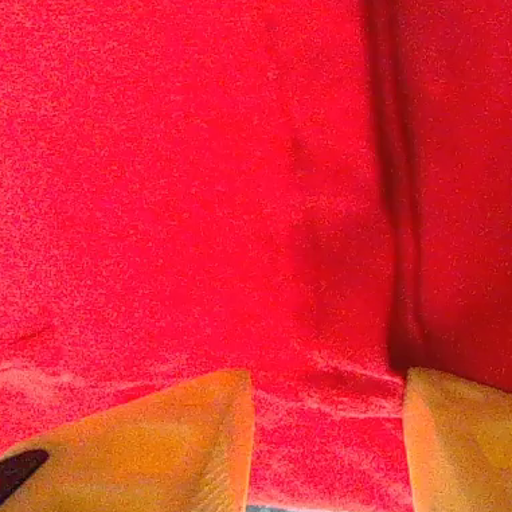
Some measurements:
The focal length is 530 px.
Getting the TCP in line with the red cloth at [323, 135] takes 0.0 inches left and 1.6 inches up.
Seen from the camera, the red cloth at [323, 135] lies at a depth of 3.6 inches.
